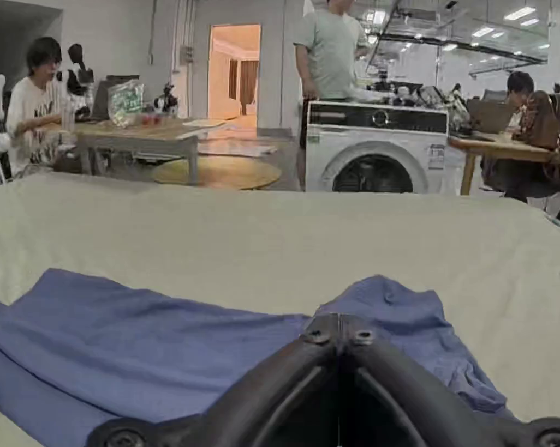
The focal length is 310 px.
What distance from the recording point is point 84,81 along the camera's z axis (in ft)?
9.77

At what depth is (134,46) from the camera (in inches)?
193.22

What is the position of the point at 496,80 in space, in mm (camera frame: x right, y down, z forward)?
(5380, -3545, 5895)

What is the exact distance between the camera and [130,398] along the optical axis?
0.28 metres

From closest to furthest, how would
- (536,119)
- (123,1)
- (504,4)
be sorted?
1. (536,119)
2. (123,1)
3. (504,4)

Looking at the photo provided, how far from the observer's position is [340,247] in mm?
607

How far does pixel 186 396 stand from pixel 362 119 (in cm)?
112.3

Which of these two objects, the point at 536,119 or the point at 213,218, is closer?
the point at 213,218

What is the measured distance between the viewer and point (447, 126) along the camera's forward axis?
3.565 feet

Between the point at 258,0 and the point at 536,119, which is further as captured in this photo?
the point at 258,0

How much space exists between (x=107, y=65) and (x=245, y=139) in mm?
2922

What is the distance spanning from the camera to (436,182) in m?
1.19

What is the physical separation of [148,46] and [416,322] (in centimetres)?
660.8

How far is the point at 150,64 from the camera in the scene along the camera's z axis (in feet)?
17.34

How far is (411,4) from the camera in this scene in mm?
6008

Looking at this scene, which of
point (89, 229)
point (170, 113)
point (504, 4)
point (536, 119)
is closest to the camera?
point (89, 229)

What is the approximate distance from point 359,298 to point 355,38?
2075 mm

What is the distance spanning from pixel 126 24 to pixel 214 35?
1.89 m

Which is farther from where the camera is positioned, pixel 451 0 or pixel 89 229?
pixel 451 0

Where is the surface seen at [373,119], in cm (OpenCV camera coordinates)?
(36.4, -41.2, 113.7)

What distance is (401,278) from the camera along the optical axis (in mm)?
488

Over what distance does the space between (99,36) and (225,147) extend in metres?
3.03

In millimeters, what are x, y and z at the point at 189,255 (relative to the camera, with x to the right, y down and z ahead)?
(-172, 62, 576)
